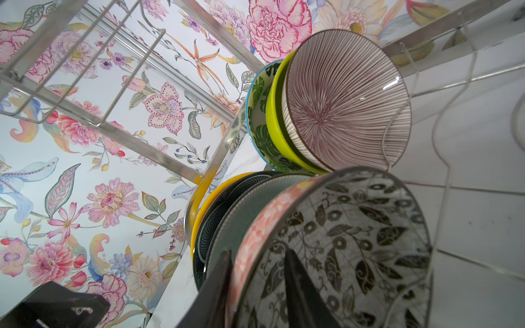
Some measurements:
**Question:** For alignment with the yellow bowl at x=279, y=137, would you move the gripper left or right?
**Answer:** Pretty sure it's right.

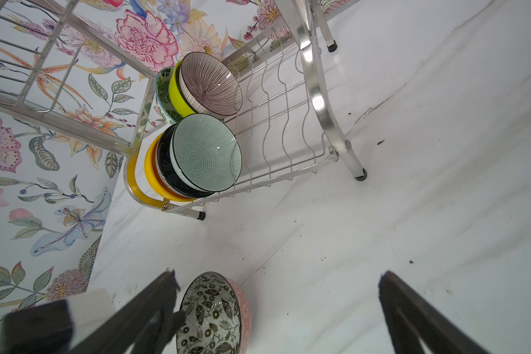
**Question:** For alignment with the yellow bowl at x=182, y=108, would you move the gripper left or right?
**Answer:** Pretty sure it's left.

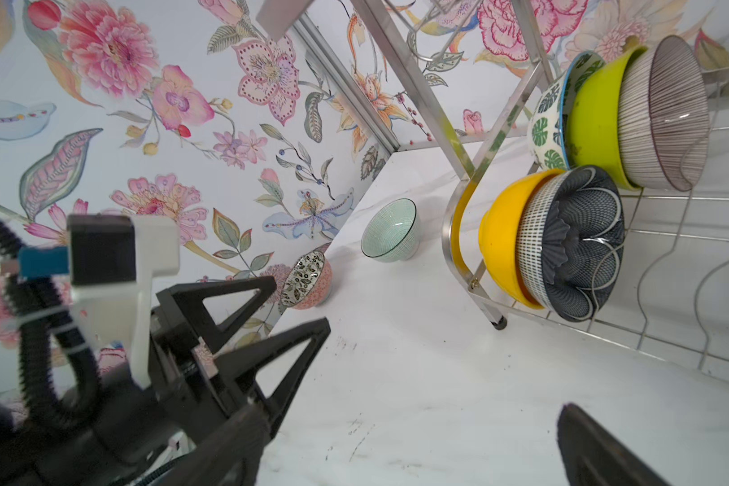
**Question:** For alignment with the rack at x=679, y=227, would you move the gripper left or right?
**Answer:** Pretty sure it's right.

